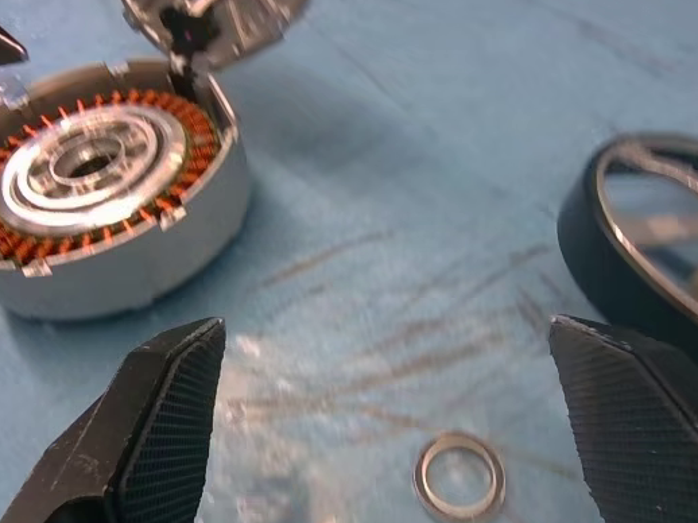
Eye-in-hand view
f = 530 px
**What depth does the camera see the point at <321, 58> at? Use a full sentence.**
In camera coordinates, the point at <321, 58> has a depth of 242mm.

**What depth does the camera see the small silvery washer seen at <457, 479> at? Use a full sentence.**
In camera coordinates, the small silvery washer seen at <457, 479> has a depth of 127mm.

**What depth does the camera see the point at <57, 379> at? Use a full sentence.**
In camera coordinates, the point at <57, 379> has a depth of 153mm.

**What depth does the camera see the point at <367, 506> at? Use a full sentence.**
In camera coordinates, the point at <367, 506> has a depth of 125mm.

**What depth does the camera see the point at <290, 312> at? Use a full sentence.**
In camera coordinates, the point at <290, 312> has a depth of 157mm.

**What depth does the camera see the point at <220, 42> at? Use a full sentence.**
In camera coordinates, the point at <220, 42> has a depth of 175mm.

